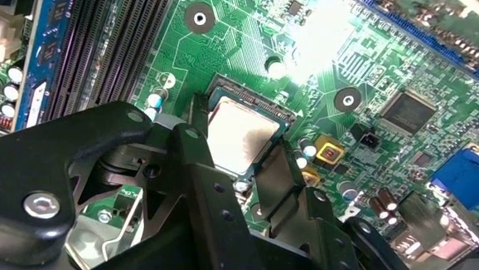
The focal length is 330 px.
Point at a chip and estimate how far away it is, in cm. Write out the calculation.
Position in the image: (408, 112)
Opposite edges: (397, 130), (417, 97)
Size in pixels = sqrt((417 - 397)^2 + (130 - 97)^2) = 39 px
Real size ≈ 1.7 cm
Distance from the camera = focal length * real size / size in pixels = 330 * 1.7 / 39 = 14.4 cm
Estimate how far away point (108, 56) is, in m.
0.136
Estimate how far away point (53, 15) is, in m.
0.108
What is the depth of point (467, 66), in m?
0.114
